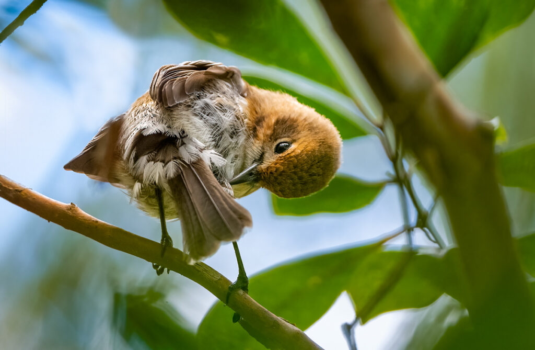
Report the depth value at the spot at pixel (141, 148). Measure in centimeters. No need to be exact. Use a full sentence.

Along the camera's viewing axis, the spot at pixel (141, 148) is 22 cm out.

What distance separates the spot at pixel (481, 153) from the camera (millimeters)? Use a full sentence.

The spot at pixel (481, 153) is at a depth of 133 mm.

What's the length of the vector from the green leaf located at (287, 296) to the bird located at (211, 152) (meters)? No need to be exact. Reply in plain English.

Straight-line distance, the green leaf located at (287, 296) to the bird located at (211, 152): 0.05 m.

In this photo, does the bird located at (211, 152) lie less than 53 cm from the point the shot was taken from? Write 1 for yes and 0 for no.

1

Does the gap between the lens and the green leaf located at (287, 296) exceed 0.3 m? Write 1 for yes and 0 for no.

0

